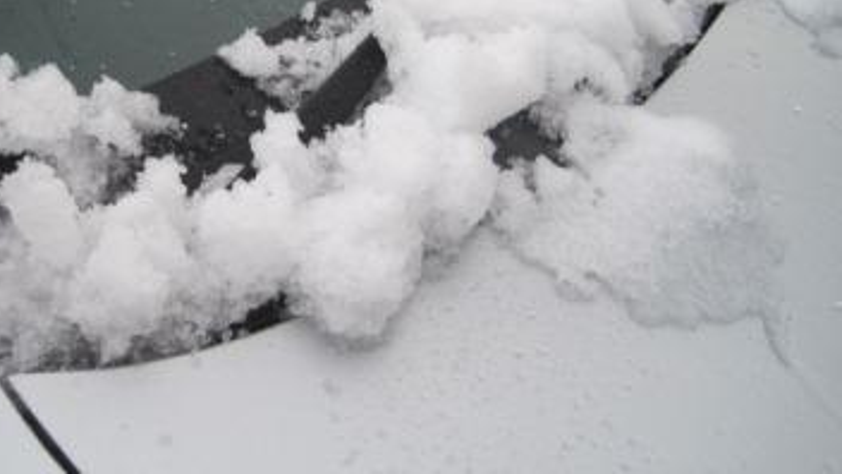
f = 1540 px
Give me the depth of the snow chunk @ (x=647, y=219).
A: 2.12 metres
B: 3.20 metres
C: 1.40 metres
Answer: C
For this image, is the surface at (x=520, y=130) less than 2 metres away from the camera?
A: No
B: Yes
Answer: B
How far away from the viewer does the surface at (x=319, y=295) sit?
A: 0.22 metres
B: 1.28 metres
C: 0.39 metres
D: 0.71 metres
Answer: B
Along the viewing direction, how far away is the surface at (x=171, y=168)?
A: 0.29 metres
B: 2.86 metres
C: 1.33 metres
D: 0.62 metres
Answer: C
Not the pixel distance, the real one: how far is the surface at (x=520, y=130) from the snow chunk @ (x=647, y=219)?
A: 0.15 metres
B: 0.24 metres
Answer: A
Find the depth of the surface at (x=194, y=70).
A: 1.43 metres
B: 2.46 metres
Answer: A
